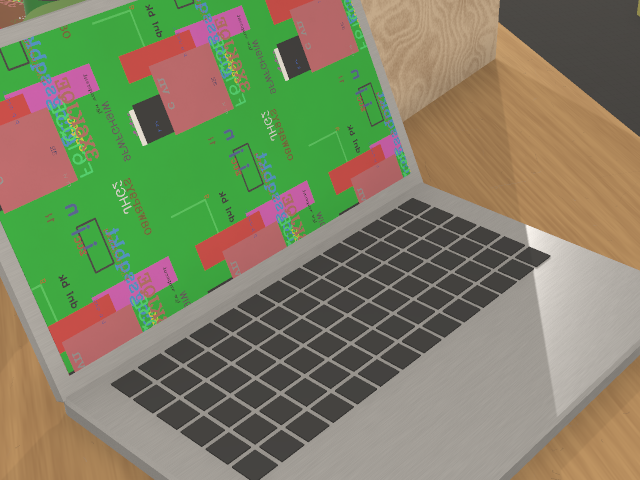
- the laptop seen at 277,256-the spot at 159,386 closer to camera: the spot at 159,386
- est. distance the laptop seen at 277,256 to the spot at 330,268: 1.3 inches
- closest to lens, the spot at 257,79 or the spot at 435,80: the spot at 257,79
